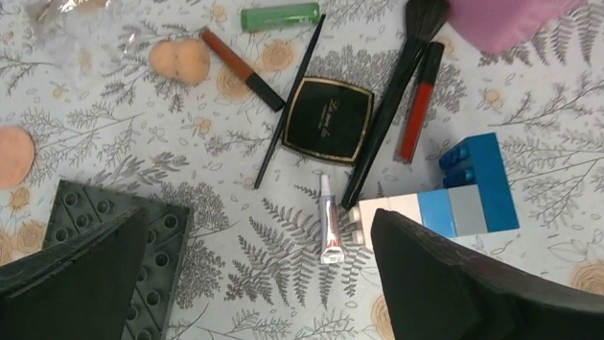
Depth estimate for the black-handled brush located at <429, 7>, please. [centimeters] 34 cm.
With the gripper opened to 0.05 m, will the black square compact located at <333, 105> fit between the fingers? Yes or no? No.
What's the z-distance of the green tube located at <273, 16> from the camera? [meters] 0.36 m.
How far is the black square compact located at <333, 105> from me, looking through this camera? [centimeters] 33 cm.
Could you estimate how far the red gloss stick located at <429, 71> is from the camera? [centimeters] 33 cm.
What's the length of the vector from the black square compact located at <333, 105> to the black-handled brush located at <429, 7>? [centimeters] 11 cm.
